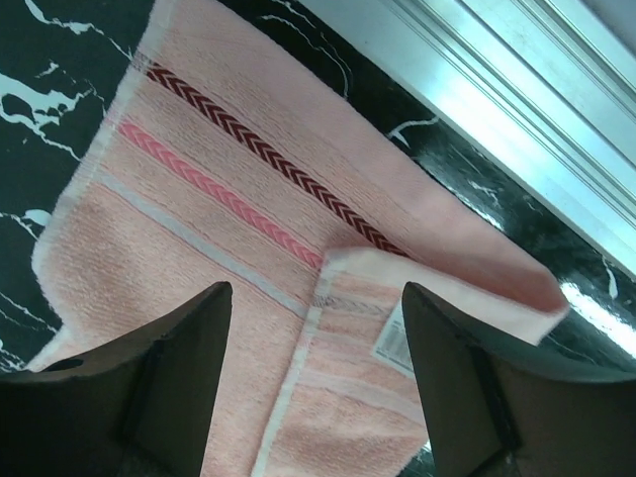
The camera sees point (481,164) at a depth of 168 millimetres.
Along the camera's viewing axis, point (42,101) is 167 millimetres out.
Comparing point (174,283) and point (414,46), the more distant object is point (174,283).
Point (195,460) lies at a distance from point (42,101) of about 157 millimetres.
